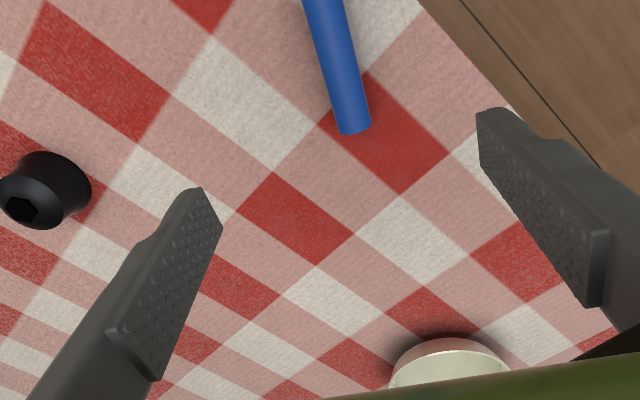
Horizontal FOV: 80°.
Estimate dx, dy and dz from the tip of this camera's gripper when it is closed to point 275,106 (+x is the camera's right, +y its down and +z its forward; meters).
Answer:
(-0.052, -0.087, 0.241)

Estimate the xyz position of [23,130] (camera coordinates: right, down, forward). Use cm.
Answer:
(-32.0, -7.5, 40.8)

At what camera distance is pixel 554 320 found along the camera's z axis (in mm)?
542

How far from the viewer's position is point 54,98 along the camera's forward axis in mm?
389

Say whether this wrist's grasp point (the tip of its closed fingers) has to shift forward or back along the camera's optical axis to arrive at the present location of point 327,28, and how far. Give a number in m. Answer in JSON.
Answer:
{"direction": "forward", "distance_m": 0.170}

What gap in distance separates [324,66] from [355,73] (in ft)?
0.094

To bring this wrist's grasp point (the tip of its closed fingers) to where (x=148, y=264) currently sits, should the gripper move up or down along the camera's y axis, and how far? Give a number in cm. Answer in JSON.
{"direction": "down", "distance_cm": 2.8}

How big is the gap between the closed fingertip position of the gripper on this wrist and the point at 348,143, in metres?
0.267

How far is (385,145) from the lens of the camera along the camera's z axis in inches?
16.00

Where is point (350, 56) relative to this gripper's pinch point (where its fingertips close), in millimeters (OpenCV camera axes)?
(20, -117, 186)

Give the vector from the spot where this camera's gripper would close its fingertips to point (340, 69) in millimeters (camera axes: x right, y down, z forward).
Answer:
(12, -106, 187)

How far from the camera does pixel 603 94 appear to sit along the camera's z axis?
112.0 cm

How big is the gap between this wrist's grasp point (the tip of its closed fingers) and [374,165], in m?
0.280

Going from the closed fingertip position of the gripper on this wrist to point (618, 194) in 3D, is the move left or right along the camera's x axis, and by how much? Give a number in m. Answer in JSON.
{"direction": "right", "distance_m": 0.055}

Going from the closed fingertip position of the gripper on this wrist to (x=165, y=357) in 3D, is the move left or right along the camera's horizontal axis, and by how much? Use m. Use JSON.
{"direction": "left", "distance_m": 0.050}

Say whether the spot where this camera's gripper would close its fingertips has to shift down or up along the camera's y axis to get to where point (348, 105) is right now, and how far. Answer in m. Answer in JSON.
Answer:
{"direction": "up", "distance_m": 0.078}

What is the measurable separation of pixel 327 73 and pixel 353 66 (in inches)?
0.94

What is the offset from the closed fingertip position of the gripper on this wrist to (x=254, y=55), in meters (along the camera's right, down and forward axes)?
(-0.069, -0.129, 0.215)

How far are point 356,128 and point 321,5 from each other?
0.361 feet

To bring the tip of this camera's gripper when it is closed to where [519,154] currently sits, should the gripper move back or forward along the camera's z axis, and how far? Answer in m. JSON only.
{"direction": "back", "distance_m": 0.044}
